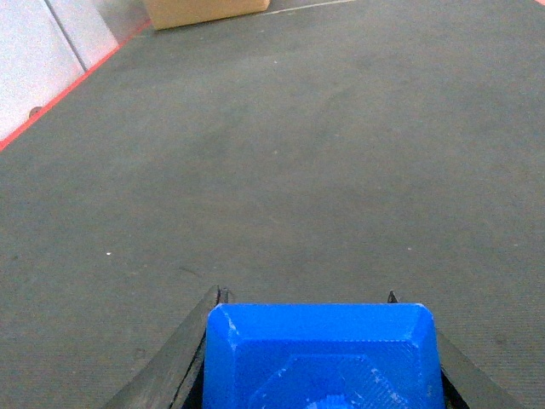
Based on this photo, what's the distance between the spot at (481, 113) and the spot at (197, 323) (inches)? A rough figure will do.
approx 23 in
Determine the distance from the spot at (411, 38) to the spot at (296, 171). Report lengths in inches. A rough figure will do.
About 22 in apart.
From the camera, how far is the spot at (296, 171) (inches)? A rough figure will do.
The spot at (296, 171) sits about 20 in away.
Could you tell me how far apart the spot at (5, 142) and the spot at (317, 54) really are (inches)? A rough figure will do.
Roughly 31 in in a straight line.
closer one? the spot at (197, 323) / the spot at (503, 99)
Closer: the spot at (197, 323)
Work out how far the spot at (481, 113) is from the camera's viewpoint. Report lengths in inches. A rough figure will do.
The depth is 21 in.
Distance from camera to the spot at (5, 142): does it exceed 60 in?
no
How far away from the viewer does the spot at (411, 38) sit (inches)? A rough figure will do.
The spot at (411, 38) sits about 32 in away.
